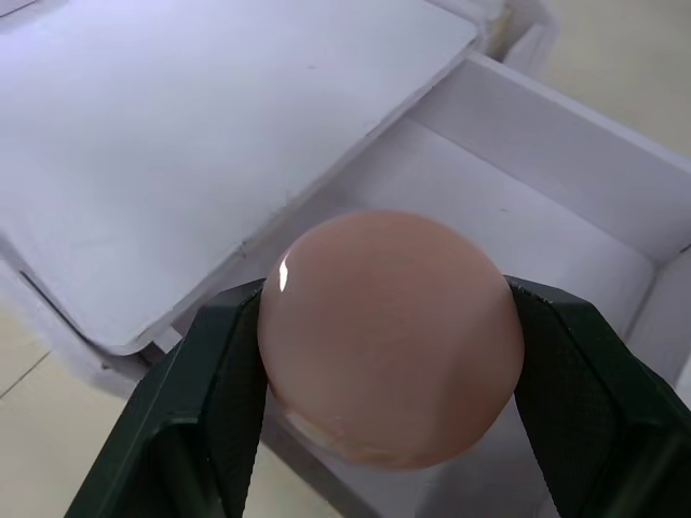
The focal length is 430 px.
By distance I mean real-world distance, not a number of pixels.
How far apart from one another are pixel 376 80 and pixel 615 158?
3.37 inches

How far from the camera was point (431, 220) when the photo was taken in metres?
0.09

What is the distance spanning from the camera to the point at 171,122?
12.2 cm

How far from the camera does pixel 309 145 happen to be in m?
0.12

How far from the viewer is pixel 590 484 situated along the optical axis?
6.2cm

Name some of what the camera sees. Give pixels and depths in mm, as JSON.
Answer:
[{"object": "pink makeup sponge", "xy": [389, 336], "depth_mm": 76}]

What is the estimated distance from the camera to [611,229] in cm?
16.2

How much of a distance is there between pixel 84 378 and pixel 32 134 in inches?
2.94

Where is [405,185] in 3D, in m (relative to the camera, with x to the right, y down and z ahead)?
(0.024, -0.027, 0.168)

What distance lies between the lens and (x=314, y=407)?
0.07 meters

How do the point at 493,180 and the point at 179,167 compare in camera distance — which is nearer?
the point at 179,167

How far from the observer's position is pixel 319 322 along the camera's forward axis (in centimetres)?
7.6

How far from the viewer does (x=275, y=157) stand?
11.6 centimetres

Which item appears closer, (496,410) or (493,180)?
(496,410)

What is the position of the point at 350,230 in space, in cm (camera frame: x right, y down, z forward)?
(0.1, -0.5, 8.6)

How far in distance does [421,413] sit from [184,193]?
0.08 metres

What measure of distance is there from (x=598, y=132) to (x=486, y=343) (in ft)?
0.34

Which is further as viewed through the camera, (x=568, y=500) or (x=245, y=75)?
(x=245, y=75)
